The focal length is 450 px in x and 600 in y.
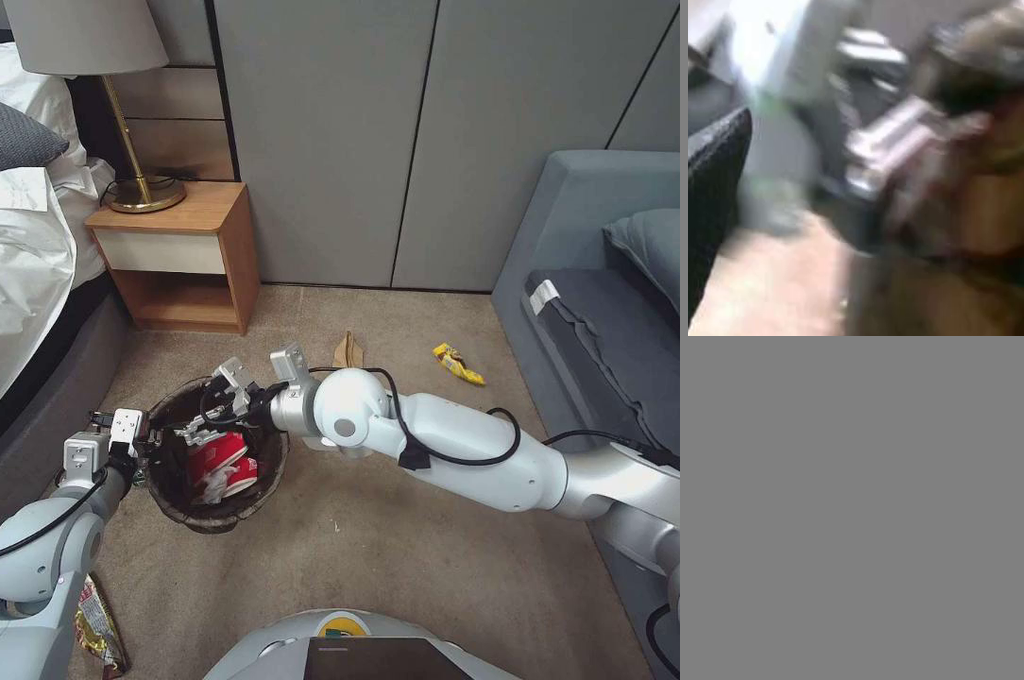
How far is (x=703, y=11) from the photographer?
1.914 feet

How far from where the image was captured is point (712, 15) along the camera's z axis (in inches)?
23.27

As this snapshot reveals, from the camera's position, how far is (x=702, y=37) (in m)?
0.60

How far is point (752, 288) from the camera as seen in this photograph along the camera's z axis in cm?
80.9

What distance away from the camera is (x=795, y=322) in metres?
0.74

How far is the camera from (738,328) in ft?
2.60

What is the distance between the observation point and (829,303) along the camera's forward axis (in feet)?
2.36
